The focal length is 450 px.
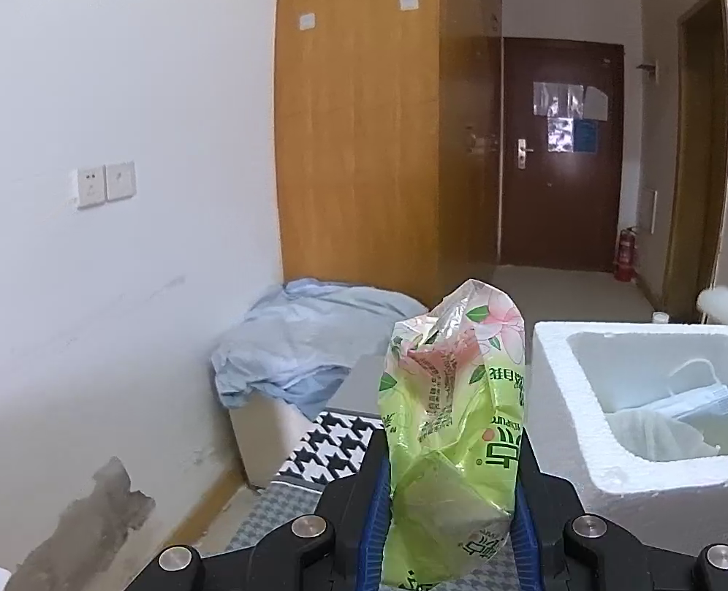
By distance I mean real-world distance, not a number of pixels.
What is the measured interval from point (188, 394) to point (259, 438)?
0.831ft

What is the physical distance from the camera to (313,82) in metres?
1.422

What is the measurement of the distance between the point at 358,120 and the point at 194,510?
132.9 centimetres

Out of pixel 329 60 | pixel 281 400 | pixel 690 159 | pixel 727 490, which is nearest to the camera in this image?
pixel 727 490

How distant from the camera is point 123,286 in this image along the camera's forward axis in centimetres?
97.9

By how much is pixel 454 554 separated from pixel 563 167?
3901 mm

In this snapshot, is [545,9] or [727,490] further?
[545,9]

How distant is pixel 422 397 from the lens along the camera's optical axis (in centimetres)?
11.3

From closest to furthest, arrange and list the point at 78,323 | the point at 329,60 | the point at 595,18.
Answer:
the point at 78,323, the point at 329,60, the point at 595,18

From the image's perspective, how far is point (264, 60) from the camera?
4.544ft

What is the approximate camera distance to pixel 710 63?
1833 millimetres

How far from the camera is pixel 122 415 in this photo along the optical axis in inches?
38.11

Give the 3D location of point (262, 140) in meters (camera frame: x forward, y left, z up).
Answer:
(1.465, 0.362, 0.529)

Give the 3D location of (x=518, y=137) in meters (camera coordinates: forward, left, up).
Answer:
(3.497, -1.262, 1.363)

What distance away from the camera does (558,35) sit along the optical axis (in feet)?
10.170

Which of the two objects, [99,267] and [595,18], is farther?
[595,18]

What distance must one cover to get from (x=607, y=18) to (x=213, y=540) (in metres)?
4.323

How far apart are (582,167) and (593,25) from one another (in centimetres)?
130.6

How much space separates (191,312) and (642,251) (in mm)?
3228

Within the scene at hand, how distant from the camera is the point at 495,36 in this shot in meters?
2.850

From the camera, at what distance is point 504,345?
11.4 centimetres

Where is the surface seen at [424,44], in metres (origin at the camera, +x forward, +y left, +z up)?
(1.261, -0.157, 0.796)
